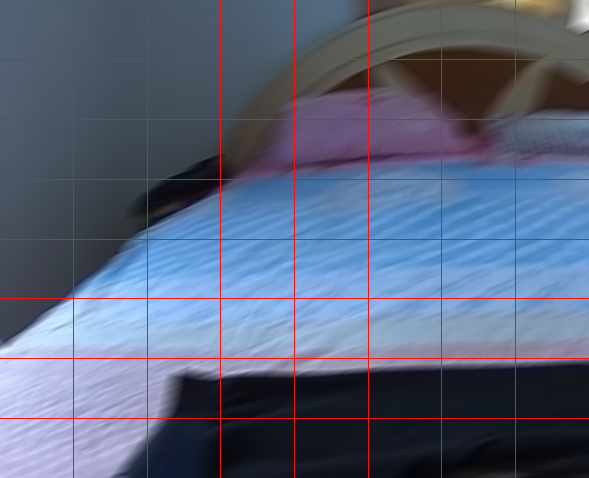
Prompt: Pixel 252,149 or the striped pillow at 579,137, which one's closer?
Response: The striped pillow at 579,137.

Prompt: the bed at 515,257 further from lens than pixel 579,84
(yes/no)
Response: No.

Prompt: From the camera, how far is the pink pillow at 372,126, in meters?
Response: 1.56 m.

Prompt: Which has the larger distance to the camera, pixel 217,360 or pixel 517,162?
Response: Pixel 517,162.

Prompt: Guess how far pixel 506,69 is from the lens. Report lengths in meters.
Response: 1.78 m.

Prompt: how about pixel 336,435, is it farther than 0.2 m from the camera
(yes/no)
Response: Yes.

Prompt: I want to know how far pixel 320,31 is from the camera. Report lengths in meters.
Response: 1.97 m.

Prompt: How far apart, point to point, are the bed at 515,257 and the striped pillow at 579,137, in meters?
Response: 1.01 m.

